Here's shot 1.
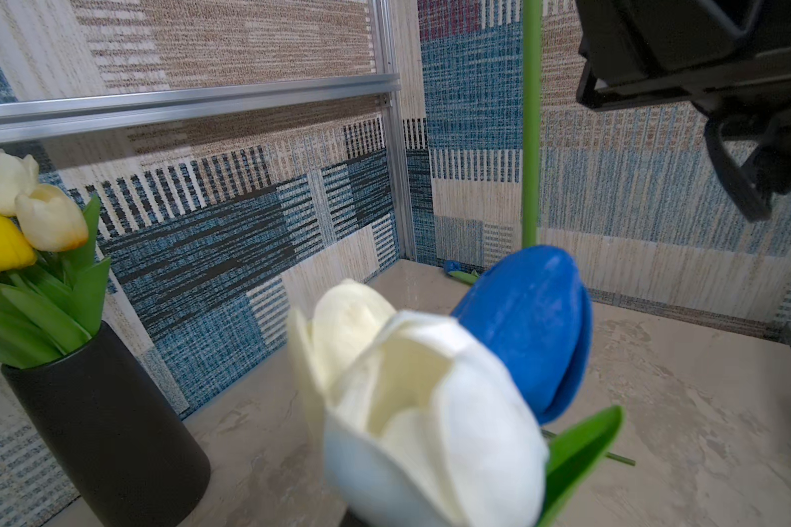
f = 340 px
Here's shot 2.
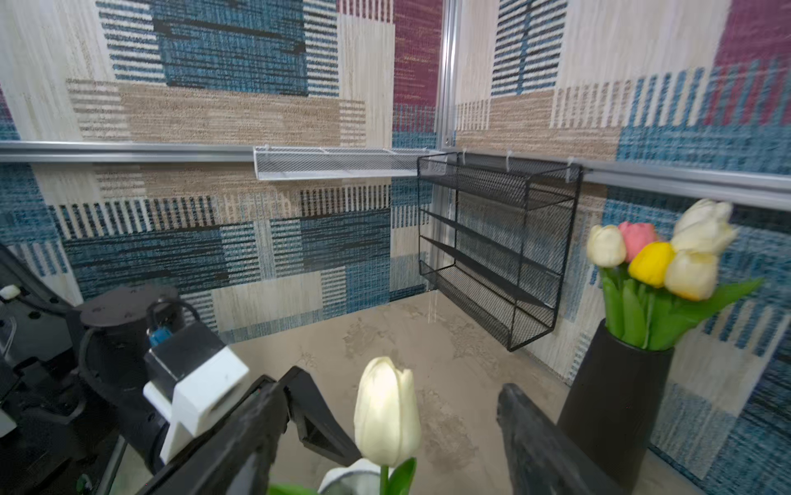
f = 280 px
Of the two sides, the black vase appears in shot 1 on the left.
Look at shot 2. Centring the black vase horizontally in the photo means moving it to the left.
